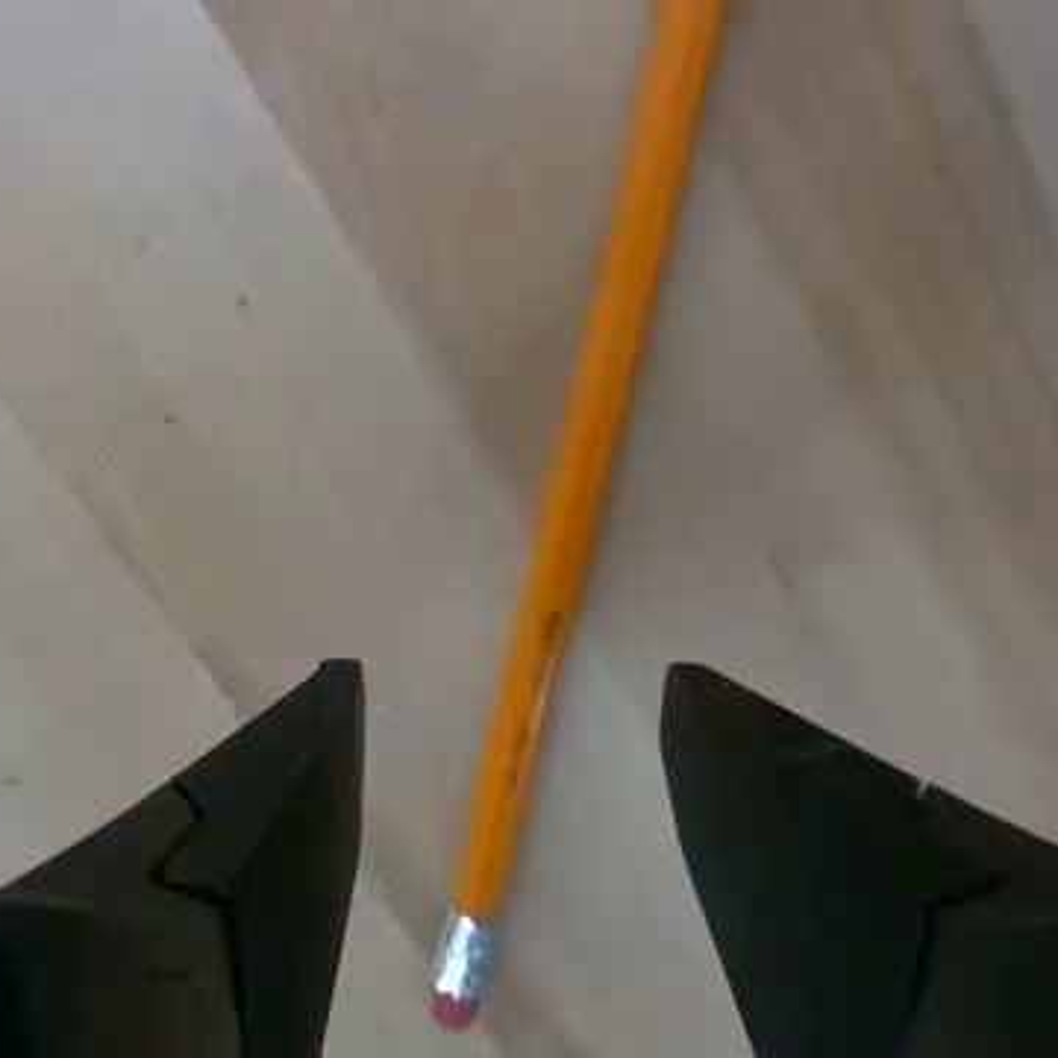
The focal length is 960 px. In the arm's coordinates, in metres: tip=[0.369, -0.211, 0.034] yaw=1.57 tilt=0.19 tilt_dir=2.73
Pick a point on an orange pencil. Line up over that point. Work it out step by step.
Orange pencil: pixel (595, 483)
Where the gripper would land: (498, 659)
Offset right in the image ≈ 0.011 m
Offset up in the image ≈ 0.024 m
Image right, in the arm's axes = (cos(yaw), sin(yaw)) = (cos(1.57), sin(1.57)) = (0.001, 1.000)
Image up, in the arm's axes = (-sin(yaw), cos(yaw)) = (-1.000, 0.001)
Move = offset right × image right + offset up × image up = 0.011 × (0.001, 1.000) + 0.024 × (-1.000, 0.001) = (-0.024, 0.011) m
Goal = tip + move = (0.369, -0.211) + (-0.024, 0.011) = (0.345, -0.200) m
Distance to move = √((-0.024)² + 0.011²) = 0.026 m
Already lined up (within 0.02 m)? 0.026 ≥ 0.02, so no
